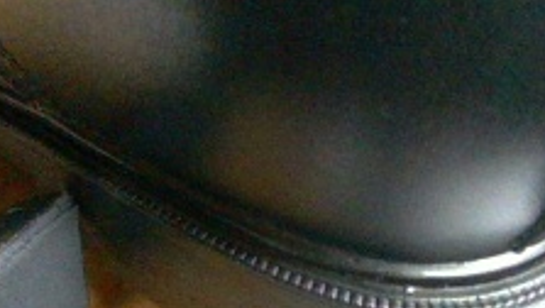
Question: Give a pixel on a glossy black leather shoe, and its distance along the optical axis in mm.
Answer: [296, 86], 56 millimeters

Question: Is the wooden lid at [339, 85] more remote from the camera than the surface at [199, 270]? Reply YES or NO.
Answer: There isn't a wooden lid in this view.

